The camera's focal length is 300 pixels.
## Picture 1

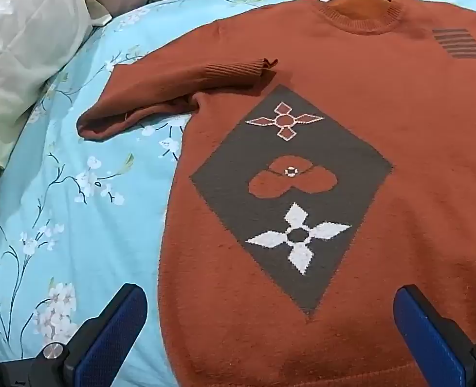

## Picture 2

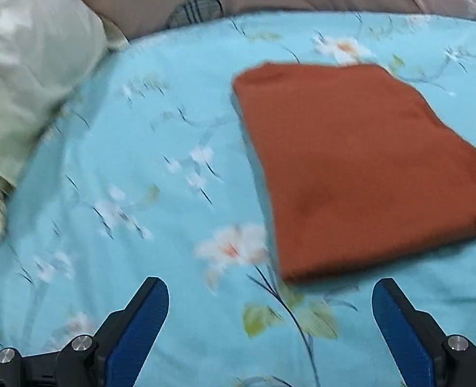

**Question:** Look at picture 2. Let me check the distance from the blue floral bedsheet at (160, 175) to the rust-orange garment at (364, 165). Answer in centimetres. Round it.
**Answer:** 22

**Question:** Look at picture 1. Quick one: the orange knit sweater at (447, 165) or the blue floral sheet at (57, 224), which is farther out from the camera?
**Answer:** blue floral sheet

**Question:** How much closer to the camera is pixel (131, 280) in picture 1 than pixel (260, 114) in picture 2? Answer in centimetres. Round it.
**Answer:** 11

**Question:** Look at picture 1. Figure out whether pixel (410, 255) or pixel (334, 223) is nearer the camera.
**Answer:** pixel (410, 255)

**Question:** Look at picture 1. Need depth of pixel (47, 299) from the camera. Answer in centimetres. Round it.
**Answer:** 23

